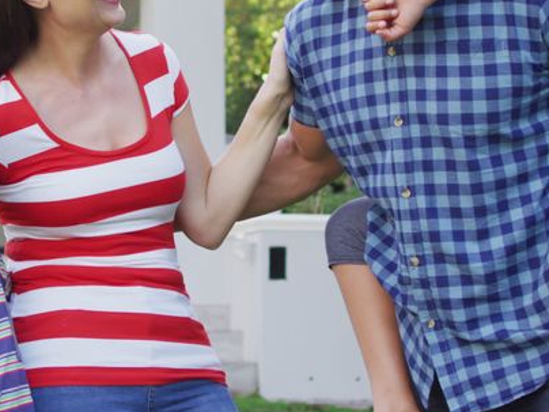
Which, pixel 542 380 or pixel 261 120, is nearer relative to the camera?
pixel 542 380

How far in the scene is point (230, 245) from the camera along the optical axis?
33.6 feet

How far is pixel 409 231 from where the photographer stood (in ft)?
7.50

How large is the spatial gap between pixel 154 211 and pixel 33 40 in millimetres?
410

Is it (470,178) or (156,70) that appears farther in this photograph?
(156,70)

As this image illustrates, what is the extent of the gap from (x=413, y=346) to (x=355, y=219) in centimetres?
25

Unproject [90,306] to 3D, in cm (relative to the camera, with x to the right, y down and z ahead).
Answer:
(-32, 18, 241)

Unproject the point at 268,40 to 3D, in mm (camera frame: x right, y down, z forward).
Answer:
(-115, -3072, 25603)

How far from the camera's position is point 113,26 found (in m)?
2.56

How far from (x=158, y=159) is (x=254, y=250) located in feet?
22.4

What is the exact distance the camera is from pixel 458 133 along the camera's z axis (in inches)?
87.1

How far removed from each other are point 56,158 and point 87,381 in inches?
15.6

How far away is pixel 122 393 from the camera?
2.39 metres

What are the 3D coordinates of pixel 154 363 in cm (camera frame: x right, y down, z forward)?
(-21, 28, 243)

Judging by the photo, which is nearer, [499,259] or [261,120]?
[499,259]

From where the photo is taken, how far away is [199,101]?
1032 cm

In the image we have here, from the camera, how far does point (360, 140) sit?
2.36 m

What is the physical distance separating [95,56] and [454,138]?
783mm

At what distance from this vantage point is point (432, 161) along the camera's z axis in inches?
88.1

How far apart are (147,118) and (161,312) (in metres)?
0.37

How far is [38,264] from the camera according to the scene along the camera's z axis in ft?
8.06
